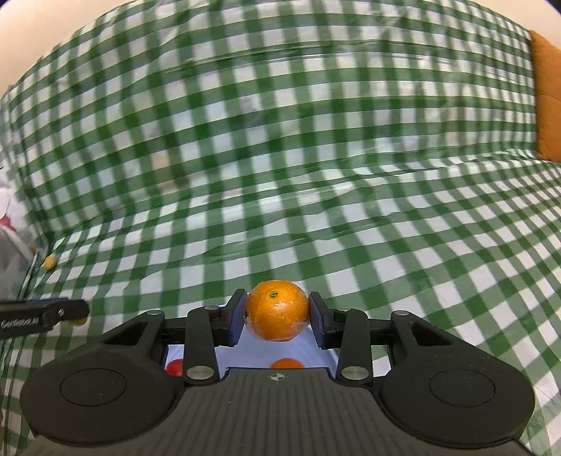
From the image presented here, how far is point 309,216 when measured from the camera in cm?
38.7

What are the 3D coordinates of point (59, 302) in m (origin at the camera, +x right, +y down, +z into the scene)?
(-0.189, 0.059, 0.163)

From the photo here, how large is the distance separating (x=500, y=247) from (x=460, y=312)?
151mm

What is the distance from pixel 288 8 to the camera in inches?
13.18

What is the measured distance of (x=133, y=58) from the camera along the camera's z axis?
0.335 meters

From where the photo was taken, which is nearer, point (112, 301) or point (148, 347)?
point (148, 347)

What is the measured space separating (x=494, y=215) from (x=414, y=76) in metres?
0.303

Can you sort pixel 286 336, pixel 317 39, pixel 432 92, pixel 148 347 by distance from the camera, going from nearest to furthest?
pixel 148 347 → pixel 286 336 → pixel 317 39 → pixel 432 92

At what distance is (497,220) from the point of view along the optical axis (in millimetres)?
331

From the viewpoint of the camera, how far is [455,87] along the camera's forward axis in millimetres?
405

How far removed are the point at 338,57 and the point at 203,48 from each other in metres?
0.236

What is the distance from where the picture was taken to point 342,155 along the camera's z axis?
1.564 ft

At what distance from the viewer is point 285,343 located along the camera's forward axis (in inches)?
9.50

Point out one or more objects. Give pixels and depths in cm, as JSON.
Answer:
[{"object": "glossy orange", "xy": [276, 310], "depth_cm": 12.2}, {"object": "pale blue plate", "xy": [259, 351], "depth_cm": 24.1}]

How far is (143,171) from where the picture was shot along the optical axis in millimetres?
437

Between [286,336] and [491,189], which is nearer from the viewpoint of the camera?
[286,336]

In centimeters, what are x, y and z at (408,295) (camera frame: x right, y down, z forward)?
(15.0, 6.9, 26.9)

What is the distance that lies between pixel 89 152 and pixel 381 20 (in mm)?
614
